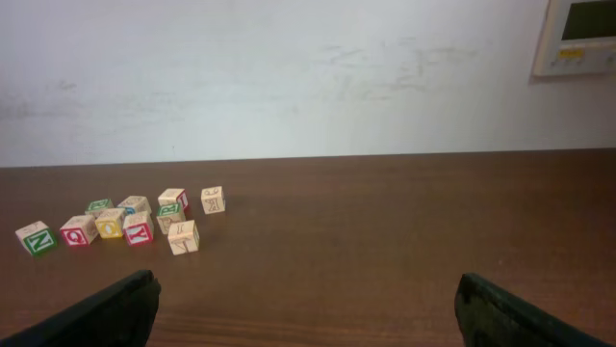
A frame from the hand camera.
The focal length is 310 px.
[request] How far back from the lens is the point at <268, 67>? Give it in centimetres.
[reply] 57.0 cm
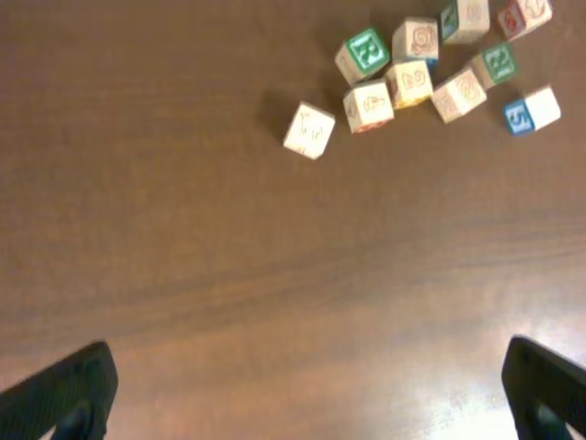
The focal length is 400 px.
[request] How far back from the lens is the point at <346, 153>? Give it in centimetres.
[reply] 34.8 cm
